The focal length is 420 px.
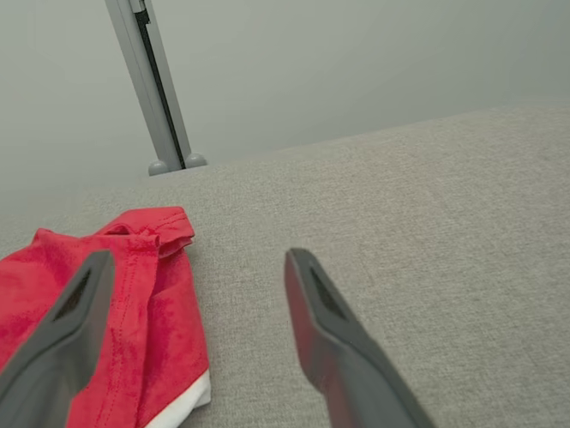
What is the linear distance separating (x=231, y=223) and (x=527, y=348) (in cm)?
18.2

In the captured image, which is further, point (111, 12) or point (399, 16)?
point (399, 16)

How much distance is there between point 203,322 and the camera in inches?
9.06

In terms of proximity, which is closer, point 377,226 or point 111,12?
point 377,226

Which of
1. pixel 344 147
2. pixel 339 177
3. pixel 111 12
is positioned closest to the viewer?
pixel 339 177

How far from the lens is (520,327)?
0.213 meters

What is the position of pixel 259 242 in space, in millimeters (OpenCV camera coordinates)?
(-18, 19, 288)

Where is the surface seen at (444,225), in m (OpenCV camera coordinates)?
(0.094, 0.006, 0.284)

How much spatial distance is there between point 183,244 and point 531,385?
0.567 feet

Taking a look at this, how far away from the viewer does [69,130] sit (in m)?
0.683

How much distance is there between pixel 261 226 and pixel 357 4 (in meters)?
0.491

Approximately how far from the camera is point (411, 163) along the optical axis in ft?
1.186

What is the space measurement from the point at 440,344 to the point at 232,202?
18.2 cm

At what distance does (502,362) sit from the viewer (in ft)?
0.652

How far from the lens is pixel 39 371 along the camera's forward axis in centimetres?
6.4

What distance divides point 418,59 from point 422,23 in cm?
5.4

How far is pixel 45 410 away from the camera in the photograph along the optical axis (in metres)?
0.062

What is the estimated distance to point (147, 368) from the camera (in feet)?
0.611

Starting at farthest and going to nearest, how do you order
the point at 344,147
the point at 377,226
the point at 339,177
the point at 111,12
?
the point at 111,12, the point at 344,147, the point at 339,177, the point at 377,226

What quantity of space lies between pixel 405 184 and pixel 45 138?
628 millimetres

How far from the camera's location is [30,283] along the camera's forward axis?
8.79 inches

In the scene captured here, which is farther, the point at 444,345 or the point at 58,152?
the point at 58,152

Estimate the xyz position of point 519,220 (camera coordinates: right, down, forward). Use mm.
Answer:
(134, 3, 280)
